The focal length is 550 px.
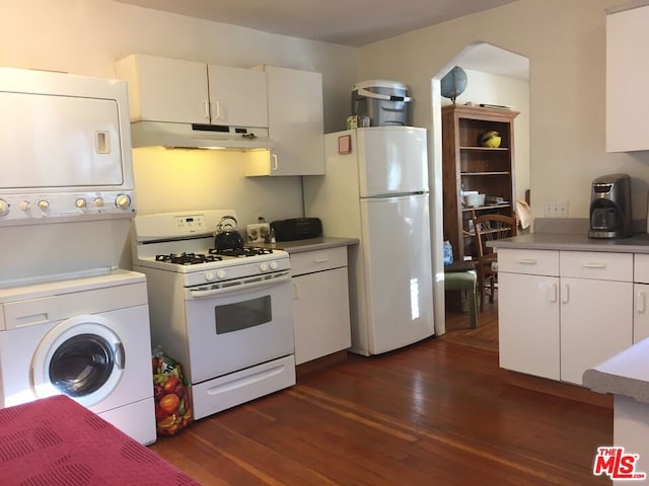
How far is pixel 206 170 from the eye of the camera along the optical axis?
375 cm

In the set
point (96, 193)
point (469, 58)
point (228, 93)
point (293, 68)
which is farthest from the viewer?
point (469, 58)

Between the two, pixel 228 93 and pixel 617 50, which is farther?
pixel 228 93

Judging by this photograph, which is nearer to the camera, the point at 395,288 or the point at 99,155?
the point at 99,155

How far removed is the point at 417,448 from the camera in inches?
105

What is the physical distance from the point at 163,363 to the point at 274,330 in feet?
2.31

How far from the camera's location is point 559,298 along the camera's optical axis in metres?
3.07

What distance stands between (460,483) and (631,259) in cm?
142

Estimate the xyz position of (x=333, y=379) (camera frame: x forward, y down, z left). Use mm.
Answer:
(3670, 905, -57)

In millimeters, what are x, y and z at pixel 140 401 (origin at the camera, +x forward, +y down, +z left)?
(2768, 794, 921)

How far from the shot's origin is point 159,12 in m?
3.49

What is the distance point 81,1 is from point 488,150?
4.42m

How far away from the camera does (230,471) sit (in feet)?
8.29

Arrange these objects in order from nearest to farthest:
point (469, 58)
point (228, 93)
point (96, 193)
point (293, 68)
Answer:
point (96, 193) → point (228, 93) → point (293, 68) → point (469, 58)

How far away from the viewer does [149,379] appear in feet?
9.20

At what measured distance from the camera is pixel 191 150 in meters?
3.67

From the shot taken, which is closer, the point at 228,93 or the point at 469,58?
the point at 228,93

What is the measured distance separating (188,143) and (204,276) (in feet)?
2.75

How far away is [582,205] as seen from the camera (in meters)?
3.45

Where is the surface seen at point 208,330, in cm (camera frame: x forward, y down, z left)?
(308, 49, 65)

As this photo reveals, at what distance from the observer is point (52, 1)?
306 cm

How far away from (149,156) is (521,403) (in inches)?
105

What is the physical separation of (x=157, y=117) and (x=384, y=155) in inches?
62.1
